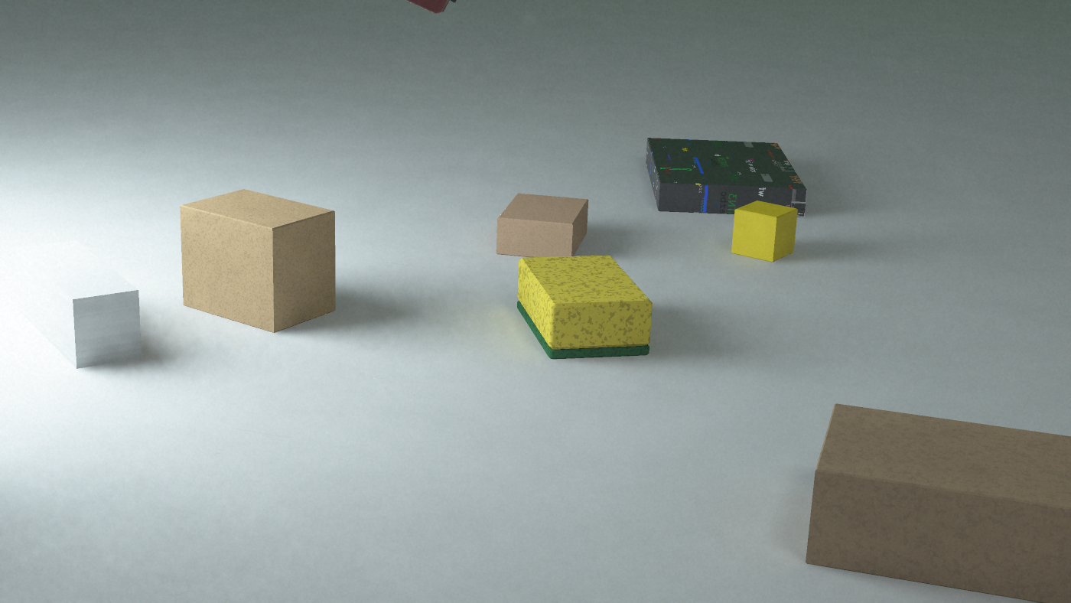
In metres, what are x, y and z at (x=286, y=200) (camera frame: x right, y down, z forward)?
(-0.162, -0.065, 1.013)

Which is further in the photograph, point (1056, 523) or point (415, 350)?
point (415, 350)

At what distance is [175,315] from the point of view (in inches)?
39.23

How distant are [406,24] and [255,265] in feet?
4.158

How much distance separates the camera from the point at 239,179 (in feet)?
4.365

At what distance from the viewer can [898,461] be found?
708 mm

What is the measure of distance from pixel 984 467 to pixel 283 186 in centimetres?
75.7

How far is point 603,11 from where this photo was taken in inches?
93.71

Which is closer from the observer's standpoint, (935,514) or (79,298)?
(935,514)

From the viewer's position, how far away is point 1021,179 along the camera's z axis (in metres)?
1.444

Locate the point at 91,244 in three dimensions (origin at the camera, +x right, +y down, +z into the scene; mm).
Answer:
(-323, -41, 1135)

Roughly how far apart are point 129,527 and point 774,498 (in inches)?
12.24

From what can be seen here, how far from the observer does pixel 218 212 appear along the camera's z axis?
0.980 m

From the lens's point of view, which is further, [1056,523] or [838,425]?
[838,425]

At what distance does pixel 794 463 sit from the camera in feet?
2.679

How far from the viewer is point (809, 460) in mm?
821

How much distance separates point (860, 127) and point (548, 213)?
59.6 cm

